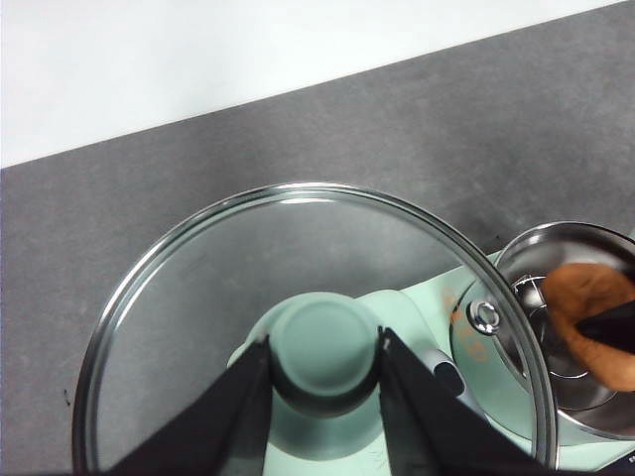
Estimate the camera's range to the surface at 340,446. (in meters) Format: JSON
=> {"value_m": 0.117}
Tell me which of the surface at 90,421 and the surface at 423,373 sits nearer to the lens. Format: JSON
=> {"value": "surface at 423,373"}
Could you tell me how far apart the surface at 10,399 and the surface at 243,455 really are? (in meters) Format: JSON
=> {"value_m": 0.416}
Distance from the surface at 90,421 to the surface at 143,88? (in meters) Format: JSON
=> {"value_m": 0.434}
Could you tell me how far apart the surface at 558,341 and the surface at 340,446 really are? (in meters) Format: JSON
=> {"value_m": 0.304}
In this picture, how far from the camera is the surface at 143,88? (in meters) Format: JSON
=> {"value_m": 0.496}
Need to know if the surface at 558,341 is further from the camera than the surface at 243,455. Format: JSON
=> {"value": true}
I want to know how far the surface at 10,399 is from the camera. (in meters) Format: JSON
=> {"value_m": 0.401}
